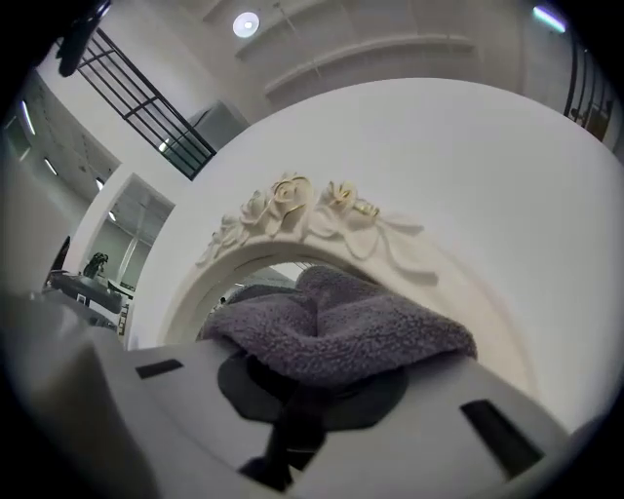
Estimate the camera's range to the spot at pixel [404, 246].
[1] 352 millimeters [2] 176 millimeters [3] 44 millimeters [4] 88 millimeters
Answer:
[4]
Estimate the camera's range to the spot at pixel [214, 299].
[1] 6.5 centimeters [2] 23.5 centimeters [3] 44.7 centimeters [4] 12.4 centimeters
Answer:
[2]
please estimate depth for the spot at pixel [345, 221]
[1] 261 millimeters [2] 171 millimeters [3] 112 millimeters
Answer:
[3]
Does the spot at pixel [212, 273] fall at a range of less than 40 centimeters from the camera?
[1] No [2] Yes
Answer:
[2]
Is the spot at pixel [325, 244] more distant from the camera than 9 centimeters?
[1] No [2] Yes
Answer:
[2]
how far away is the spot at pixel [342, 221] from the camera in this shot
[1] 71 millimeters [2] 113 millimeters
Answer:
[2]
